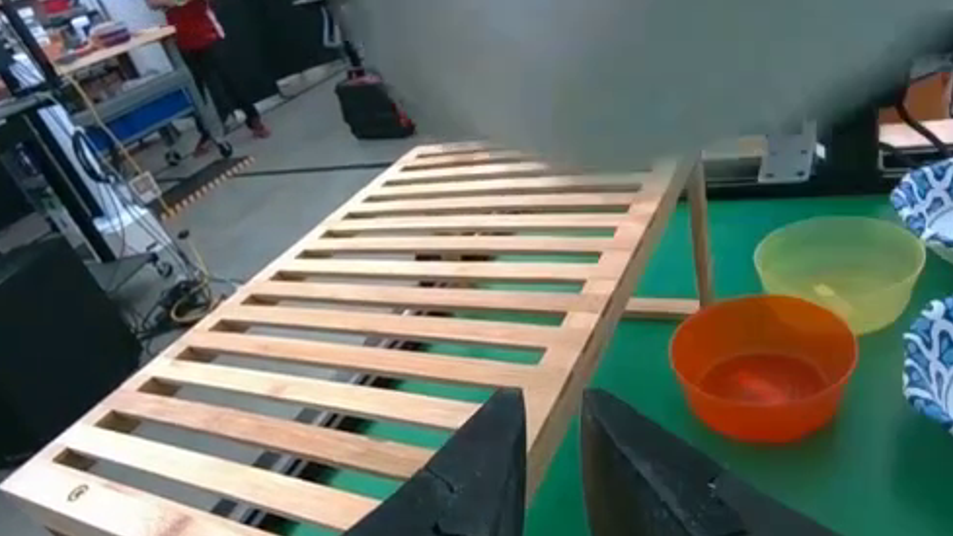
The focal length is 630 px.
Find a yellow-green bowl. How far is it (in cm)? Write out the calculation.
Location: (842, 262)
Edges: (773, 231), (909, 294)
Apparent span = sqrt((909 - 773)**2 + (294 - 231)**2) = 150 px
Actual span ~ 11.9 cm
Distance from the camera = focal length * actual span / apparent span = 630 * 11.9 / 150 = 50.0 cm
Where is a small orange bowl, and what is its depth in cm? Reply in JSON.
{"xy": [764, 347], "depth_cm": 47.8}
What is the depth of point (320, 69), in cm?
516.9
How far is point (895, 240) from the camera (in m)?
0.490
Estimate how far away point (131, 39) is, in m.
3.964
